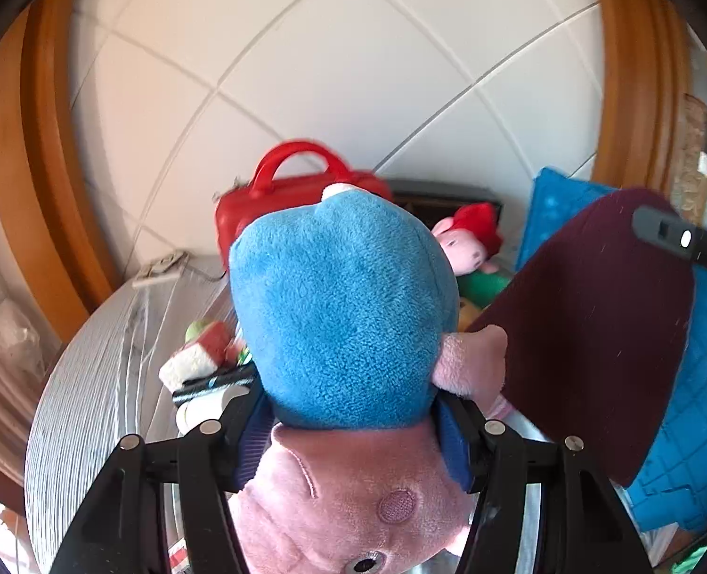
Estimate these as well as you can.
A straight line from the red hat seen at (480, 220) to the blue dress seen at (342, 308) would be forty-eight centimetres long.
The depth of the red handbag seen at (299, 195) is forty-two centimetres.
The blue dress seen at (342, 308) lies at roughly eight centimetres from the camera.
In this image, the depth of the red hat seen at (480, 220) is roughly forty-eight centimetres.
The photo places the surface at (236, 221) at a depth of forty centimetres.
Taking the surface at (191, 126) as the reference, the surface at (447, 170) is farther away by thirteen centimetres.
The surface at (299, 354) sits eight centimetres from the camera.
The actual distance between the red handbag seen at (299, 195) and the surface at (299, 354) is close to thirty-eight centimetres.
